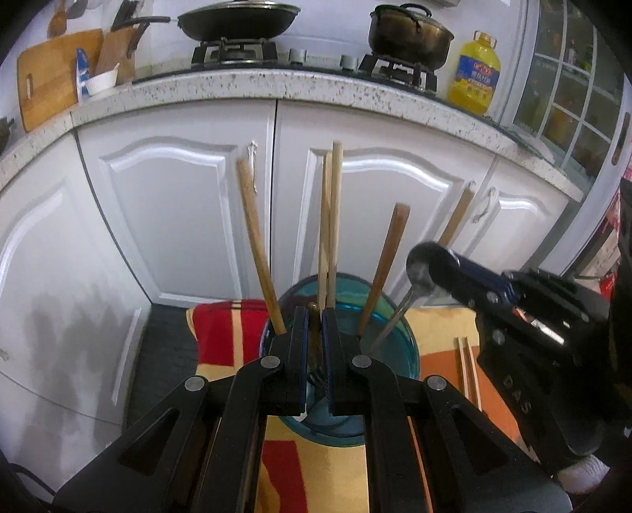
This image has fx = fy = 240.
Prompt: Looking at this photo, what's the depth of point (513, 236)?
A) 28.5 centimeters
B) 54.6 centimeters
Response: B

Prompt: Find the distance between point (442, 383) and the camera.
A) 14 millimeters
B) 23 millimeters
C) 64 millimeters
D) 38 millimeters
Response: C

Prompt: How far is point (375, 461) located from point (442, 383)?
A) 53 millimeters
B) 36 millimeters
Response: B

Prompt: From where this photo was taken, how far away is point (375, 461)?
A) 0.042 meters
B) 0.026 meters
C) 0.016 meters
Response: A

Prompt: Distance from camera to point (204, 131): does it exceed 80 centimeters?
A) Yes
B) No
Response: B

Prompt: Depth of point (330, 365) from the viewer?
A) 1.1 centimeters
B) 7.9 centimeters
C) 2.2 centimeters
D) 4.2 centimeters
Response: B

